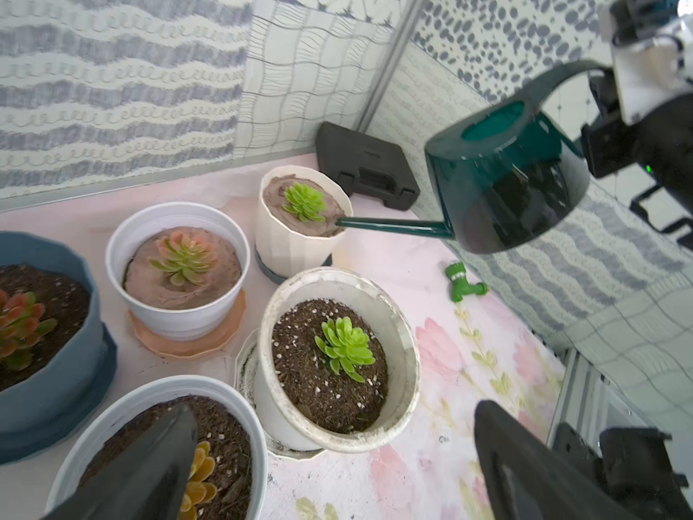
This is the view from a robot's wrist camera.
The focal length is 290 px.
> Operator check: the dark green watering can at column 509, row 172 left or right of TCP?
Relative to my fingers, the dark green watering can at column 509, row 172 is on my right.
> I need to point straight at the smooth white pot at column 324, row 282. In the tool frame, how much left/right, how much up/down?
The sideways and vertical offset from the gripper's axis to the smooth white pot at column 324, row 282 is 1.2 cm left and 8.9 cm down.
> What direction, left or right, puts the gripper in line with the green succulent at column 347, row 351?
The green succulent at column 347, row 351 lies to the gripper's right.
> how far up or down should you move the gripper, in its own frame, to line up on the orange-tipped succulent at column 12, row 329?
The TCP, moving up or down in the gripper's frame to center on the orange-tipped succulent at column 12, row 329, needs to go 5.9 cm down.
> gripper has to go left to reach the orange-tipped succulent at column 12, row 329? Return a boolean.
true
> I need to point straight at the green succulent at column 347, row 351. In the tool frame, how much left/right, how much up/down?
The in-plane displacement from the gripper axis to the green succulent at column 347, row 351 amounts to 1.3 cm right and 12.9 cm down.
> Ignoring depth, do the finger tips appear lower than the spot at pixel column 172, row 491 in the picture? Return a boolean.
False.
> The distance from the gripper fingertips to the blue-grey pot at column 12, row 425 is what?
The Euclidean distance from the gripper fingertips to the blue-grey pot at column 12, row 425 is 29.1 cm.
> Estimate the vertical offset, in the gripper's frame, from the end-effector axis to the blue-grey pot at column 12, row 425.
For the arm to point straight at the blue-grey pot at column 12, row 425, its up/down shift in the gripper frame is 12.5 cm down.
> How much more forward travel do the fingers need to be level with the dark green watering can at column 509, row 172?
Along the gripper's pointing direction, the dark green watering can at column 509, row 172 lies ahead of the fingertips by 25.2 cm.
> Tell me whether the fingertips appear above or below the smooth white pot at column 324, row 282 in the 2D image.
In the 2D image, the fingertips are below the smooth white pot at column 324, row 282.
